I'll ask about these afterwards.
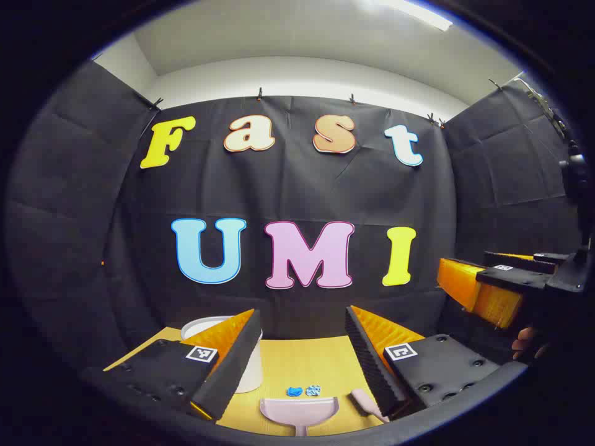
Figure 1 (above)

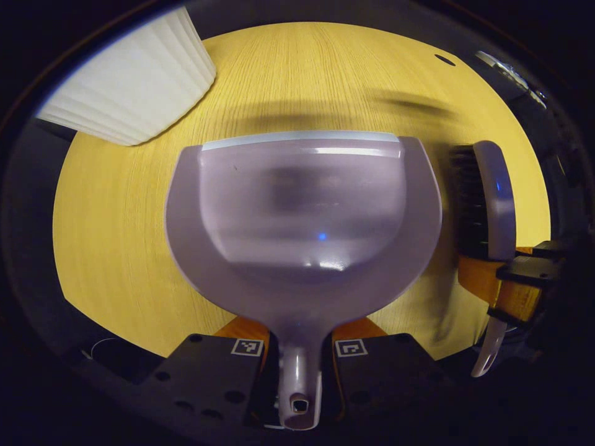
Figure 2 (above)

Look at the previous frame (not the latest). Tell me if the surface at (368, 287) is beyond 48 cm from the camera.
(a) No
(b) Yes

b

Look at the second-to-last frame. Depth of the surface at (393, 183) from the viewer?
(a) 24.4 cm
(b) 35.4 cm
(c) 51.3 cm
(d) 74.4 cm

d

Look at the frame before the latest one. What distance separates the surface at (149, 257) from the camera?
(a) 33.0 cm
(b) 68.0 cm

b

